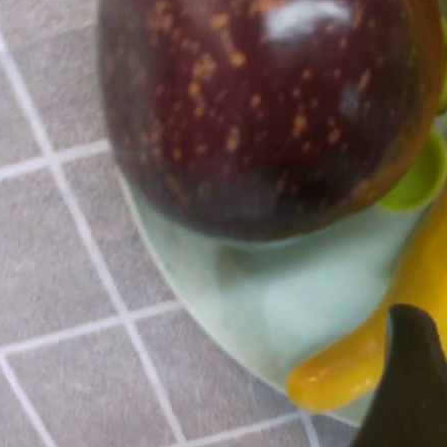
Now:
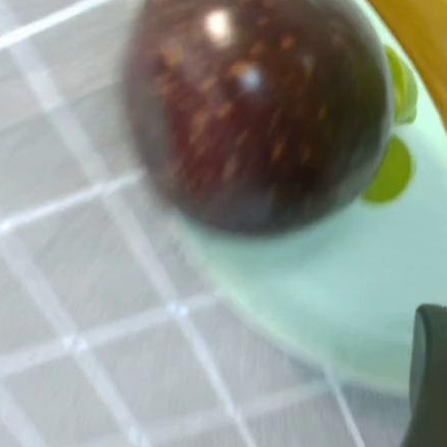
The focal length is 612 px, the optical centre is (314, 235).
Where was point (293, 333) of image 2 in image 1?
[263, 358]
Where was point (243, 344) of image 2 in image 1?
[200, 364]
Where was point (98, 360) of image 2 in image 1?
[21, 371]
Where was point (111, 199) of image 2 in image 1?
[51, 182]
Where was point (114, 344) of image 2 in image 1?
[43, 354]
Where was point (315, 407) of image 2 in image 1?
[277, 439]
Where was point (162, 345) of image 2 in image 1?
[101, 359]
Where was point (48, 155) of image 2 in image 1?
out of view
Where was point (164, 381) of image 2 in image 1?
[100, 401]
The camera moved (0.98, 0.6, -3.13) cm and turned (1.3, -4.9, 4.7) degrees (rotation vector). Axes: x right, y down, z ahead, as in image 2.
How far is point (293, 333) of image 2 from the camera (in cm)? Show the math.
Match in image 1: (263, 358)
Lens distortion: small
Corrected for the turn = (263, 358) rotated by (-1.3, 4.9, -4.7) degrees = (326, 374)
Disparity in y = 374 - 333 = 41 px
Pixels from centre = 374 - 235 = 139 px
Depth = (focal length · move down - pixels from centre · move ahead) / disparity = (612 · 0.6 - 139 · (-3.13)) / 41 = (367.2 - (-435.07)) / 41 = 802.27 / 41 = 19.6 cm
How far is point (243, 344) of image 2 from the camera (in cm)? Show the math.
Match in image 1: (200, 364)
Lens distortion: small
Corrected for the turn = (200, 364) rotated by (-1.3, 4.9, -4.7) degrees = (264, 384)
Disparity in y = 384 - 344 = 40 px
Pixels from centre = 384 - 235 = 149 px
Depth = (focal length · move down - pixels from centre · move ahead) / disparity = (612 · 0.6 - 149 · (-3.13)) / 40 = (367.2 - (-466.37)) / 40 = 833.57 / 40 = 20.8 cm
